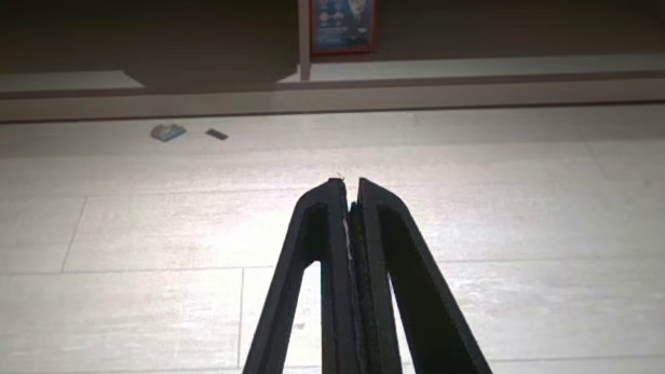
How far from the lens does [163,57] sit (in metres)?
1.458

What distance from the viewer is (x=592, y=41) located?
1.514m

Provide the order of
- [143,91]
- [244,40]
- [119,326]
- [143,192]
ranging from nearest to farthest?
[119,326], [143,192], [143,91], [244,40]

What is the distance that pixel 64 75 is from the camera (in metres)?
1.392

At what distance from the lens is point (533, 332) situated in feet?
3.199

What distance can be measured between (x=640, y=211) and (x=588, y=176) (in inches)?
4.45

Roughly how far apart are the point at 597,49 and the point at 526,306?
706 millimetres

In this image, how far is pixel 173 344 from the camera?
944mm

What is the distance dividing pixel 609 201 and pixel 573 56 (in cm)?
38.5

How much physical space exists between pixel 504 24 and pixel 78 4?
0.980m

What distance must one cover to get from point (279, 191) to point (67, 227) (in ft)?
1.181

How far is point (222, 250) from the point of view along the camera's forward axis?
1.095m

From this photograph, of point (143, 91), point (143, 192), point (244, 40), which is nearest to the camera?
point (143, 192)

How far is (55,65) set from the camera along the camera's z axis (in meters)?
1.429

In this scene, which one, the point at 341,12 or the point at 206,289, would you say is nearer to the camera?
the point at 206,289

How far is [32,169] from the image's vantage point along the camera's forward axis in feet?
4.134

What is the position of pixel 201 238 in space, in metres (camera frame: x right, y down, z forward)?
(-0.211, 0.083, 1.118)

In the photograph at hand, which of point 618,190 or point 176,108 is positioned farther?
point 176,108

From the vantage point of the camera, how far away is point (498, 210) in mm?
1185

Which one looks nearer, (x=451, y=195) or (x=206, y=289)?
(x=206, y=289)

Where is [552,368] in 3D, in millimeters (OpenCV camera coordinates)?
(289, 239, 927)

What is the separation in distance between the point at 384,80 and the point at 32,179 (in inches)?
27.12

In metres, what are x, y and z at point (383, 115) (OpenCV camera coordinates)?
(0.101, -0.141, 1.415)
